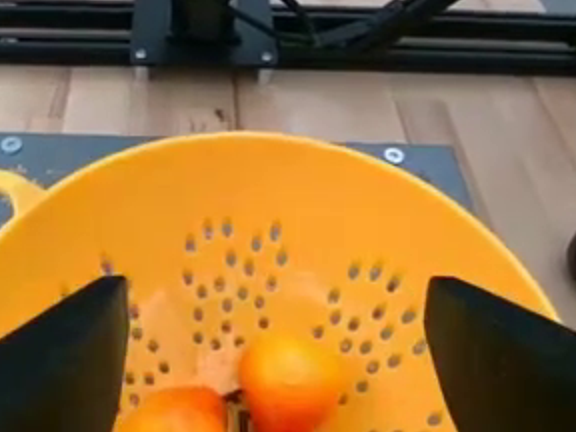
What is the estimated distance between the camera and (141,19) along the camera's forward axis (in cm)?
56.0

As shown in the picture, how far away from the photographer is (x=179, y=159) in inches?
7.63

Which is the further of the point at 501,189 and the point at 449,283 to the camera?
the point at 501,189

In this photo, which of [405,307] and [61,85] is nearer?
[405,307]

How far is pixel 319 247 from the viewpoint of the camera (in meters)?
0.21

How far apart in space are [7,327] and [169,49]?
16.46 inches

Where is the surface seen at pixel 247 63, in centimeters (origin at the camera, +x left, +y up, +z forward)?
(3.6, 13.0, 54.6)

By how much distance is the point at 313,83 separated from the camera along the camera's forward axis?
569mm

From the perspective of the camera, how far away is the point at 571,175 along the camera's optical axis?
21.11 inches

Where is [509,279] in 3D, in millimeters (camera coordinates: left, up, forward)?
(-57, -16, 177)

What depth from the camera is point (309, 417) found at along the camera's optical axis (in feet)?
0.61

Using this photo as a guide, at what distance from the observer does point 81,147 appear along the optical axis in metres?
0.28

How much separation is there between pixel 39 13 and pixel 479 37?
412mm

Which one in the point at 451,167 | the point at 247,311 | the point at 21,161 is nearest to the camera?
the point at 247,311

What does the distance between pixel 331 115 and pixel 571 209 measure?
0.648 feet

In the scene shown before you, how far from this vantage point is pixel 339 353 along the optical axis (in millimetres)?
211

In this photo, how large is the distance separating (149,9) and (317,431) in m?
0.47

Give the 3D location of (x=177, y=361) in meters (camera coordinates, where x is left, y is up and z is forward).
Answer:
(0.036, -0.047, 0.208)

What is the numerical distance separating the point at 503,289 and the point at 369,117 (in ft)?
1.26

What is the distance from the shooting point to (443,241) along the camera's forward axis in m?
0.19

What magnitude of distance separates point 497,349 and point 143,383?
13.9 cm

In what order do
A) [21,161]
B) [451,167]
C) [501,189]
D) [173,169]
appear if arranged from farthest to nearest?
[501,189] > [451,167] > [21,161] > [173,169]

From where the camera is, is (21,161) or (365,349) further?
(21,161)
